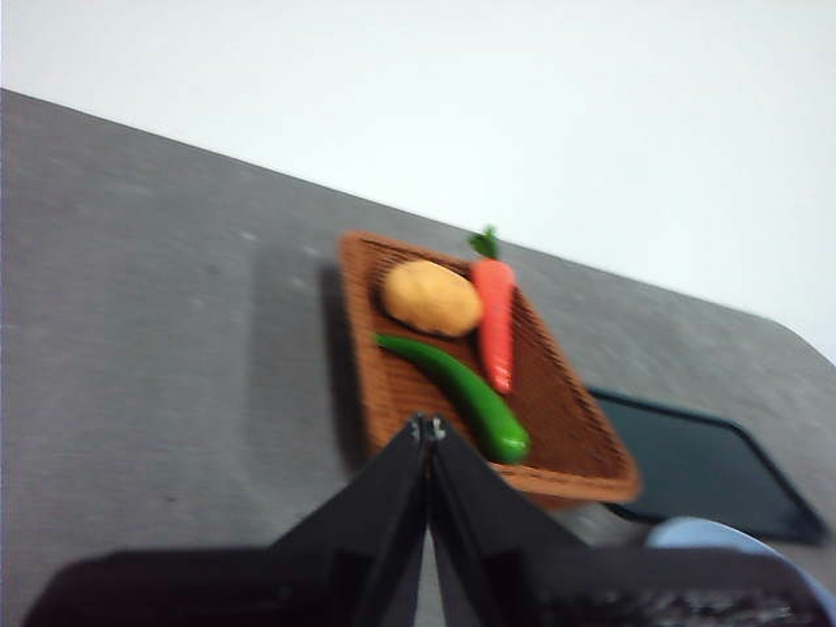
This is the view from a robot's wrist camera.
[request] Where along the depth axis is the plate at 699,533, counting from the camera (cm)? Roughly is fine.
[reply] About 45 cm.
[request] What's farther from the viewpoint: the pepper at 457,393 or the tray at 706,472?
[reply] The tray sits farther back.
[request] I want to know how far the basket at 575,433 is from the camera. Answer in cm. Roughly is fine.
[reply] 45 cm or so.
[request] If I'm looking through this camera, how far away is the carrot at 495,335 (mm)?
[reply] Roughly 527 mm from the viewpoint.
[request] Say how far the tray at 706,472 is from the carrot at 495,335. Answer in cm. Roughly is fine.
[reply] They're about 25 cm apart.
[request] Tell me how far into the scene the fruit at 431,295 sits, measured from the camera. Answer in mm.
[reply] It's 512 mm away.
